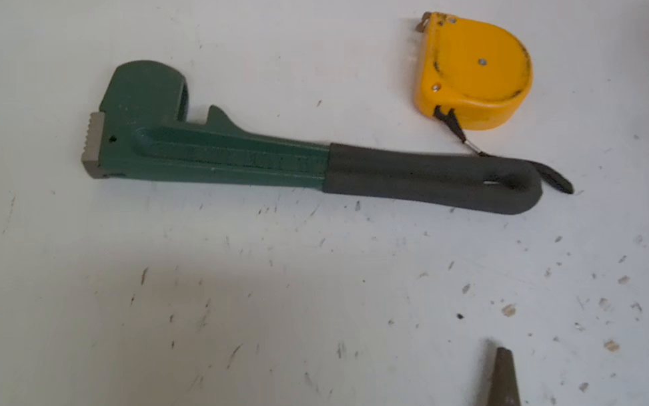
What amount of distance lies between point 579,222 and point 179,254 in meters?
0.20

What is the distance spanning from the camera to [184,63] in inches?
10.24

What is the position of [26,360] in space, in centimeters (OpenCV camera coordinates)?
(-12.9, 6.4, 17.8)

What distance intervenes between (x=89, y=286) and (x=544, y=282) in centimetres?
21.3

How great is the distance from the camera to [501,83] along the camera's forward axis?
0.810ft

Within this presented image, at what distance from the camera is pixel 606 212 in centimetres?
24.2

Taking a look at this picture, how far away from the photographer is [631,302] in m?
0.22

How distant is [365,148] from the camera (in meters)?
0.23

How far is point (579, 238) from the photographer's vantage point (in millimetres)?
234

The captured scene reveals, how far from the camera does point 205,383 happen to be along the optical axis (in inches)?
7.20

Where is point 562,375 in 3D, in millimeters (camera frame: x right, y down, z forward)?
(101, 70, 202)

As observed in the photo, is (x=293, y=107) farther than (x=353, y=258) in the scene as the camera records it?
Yes

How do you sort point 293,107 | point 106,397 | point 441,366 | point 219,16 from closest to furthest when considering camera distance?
point 106,397 → point 441,366 → point 293,107 → point 219,16

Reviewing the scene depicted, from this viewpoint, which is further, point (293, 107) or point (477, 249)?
point (293, 107)

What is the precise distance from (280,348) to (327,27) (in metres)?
0.18

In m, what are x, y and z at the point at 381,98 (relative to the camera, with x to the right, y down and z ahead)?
(0.031, -0.055, 0.261)

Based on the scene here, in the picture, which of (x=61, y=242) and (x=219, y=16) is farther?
(x=219, y=16)

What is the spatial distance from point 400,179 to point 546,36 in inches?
5.95

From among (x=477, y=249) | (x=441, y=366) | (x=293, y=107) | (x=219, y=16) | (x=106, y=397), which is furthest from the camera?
(x=219, y=16)

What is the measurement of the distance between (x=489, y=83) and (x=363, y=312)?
5.15 inches

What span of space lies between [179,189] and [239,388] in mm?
97

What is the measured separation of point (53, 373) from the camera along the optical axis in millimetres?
177

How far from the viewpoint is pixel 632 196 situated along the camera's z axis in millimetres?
248
